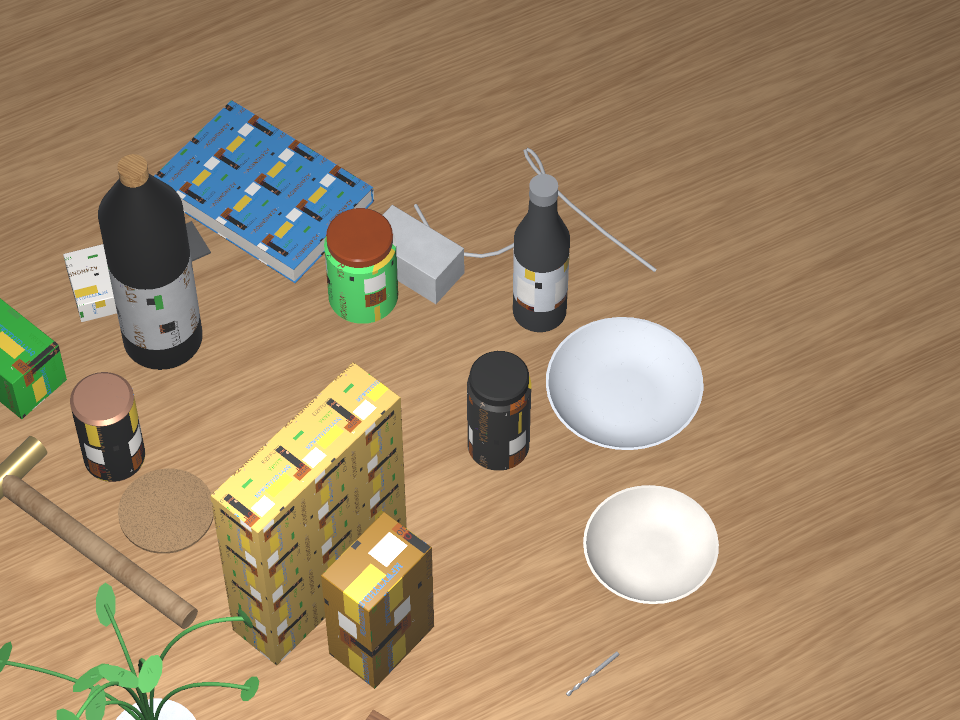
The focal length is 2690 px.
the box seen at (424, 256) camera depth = 3.0 m
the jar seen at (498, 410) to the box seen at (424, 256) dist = 0.3 m
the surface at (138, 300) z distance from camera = 2.8 m
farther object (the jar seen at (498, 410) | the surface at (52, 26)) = the surface at (52, 26)
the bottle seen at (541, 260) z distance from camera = 2.9 m
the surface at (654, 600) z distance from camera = 2.8 m
